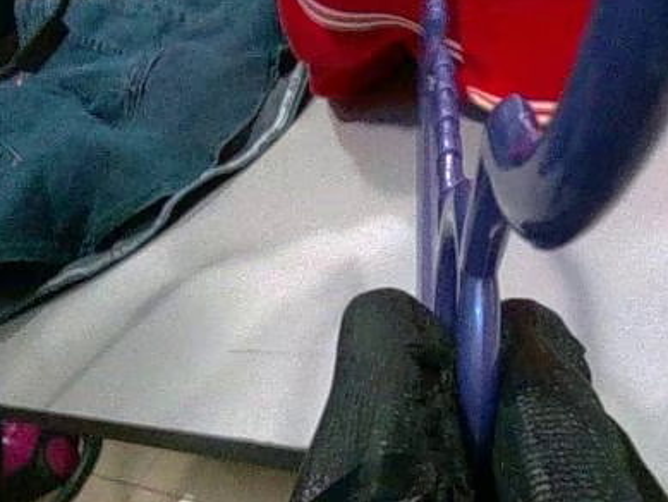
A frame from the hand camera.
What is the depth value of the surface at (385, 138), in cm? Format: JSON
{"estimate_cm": 38.3}
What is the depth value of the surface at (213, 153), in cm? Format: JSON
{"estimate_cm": 46.3}
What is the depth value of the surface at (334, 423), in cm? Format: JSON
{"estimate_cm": 6.6}
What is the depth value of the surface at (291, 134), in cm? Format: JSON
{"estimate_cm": 45.7}
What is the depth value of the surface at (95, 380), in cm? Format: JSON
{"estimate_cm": 34.3}
